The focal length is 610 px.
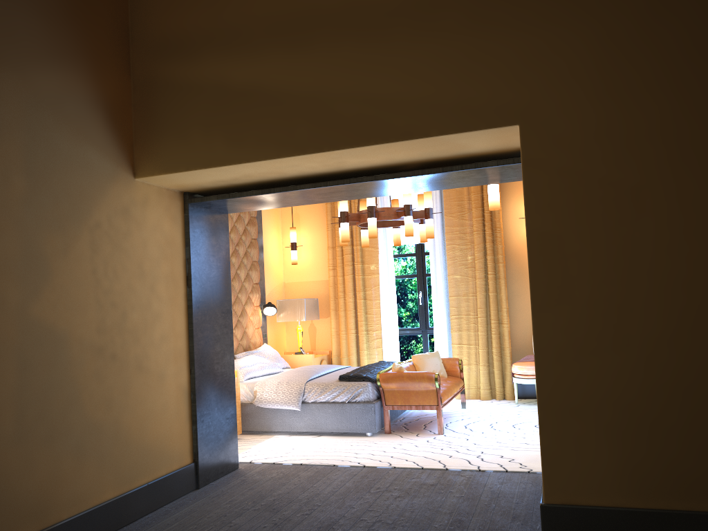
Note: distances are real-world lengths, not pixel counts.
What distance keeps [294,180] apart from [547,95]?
1855mm

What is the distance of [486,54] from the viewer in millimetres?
3363

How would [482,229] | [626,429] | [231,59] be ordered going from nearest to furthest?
[626,429]
[231,59]
[482,229]

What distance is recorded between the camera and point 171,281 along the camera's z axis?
439cm

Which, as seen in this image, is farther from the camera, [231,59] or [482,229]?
[482,229]

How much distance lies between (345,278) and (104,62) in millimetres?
5004

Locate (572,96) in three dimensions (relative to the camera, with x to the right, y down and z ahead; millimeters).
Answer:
(1143, -954, 3213)

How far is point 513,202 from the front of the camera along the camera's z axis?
797 cm

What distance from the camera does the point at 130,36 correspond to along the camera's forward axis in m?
4.13

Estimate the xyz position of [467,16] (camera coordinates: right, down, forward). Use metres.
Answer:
(0.63, -1.45, 3.40)

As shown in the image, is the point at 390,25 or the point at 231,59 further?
the point at 231,59

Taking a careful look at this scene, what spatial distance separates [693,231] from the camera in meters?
3.01

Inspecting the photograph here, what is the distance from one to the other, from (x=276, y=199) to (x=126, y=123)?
1164mm

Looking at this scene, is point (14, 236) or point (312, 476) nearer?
point (14, 236)

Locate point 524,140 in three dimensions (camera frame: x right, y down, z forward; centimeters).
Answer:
(91, -74, 328)

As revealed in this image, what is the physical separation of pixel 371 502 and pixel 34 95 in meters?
3.14

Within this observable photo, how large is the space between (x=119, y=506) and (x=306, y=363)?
444 centimetres

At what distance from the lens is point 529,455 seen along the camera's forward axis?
4933 millimetres

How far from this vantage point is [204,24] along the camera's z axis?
3.95m

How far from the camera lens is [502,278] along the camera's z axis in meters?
7.79

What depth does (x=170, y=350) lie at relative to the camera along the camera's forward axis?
4332 mm

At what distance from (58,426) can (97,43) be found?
7.62 feet

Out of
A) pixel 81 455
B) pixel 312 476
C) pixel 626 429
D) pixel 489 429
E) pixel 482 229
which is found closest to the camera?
pixel 626 429
